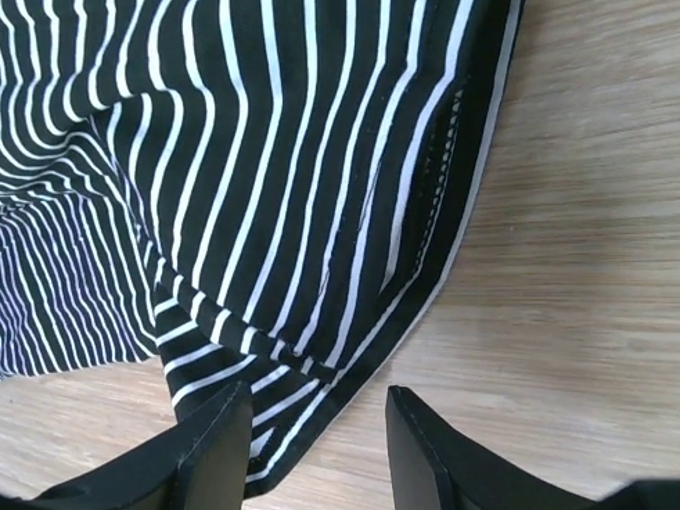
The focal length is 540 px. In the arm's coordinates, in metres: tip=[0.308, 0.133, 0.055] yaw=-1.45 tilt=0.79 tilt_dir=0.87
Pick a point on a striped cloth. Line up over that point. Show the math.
Striped cloth: at (285, 244)
Where the gripper would land: (383, 352)
Offset right in the picture ~ -0.029 m
Offset up in the picture ~ 0.035 m
Picture right, in the arm's axes = (cos(yaw), sin(yaw)) = (cos(-1.45), sin(-1.45)) = (0.121, -0.993)
Picture up, in the arm's axes = (-sin(yaw), cos(yaw)) = (0.993, 0.121)
Move = offset right * picture right + offset up * picture up = -0.029 * (0.121, -0.993) + 0.035 * (0.993, 0.121) = (0.031, 0.033) m
Target = tip + move = (0.308, 0.133) + (0.031, 0.033) = (0.339, 0.166) m
Distance to move = sqrt(0.031**2 + 0.033**2) = 0.045 m
Lined up before moving (within 0.02 m)? 0.045 >= 0.02, so no
